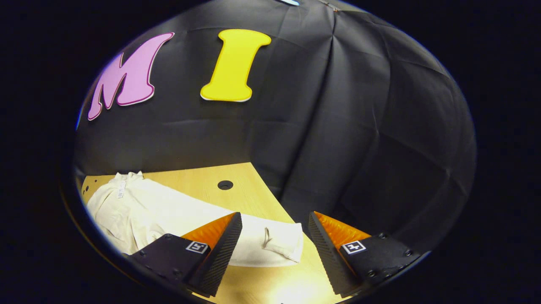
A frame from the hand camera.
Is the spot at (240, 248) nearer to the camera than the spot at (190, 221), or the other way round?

The spot at (240, 248)

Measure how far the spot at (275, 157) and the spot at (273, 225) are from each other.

Roughly 346 mm

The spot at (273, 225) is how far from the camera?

Roughly 287 mm

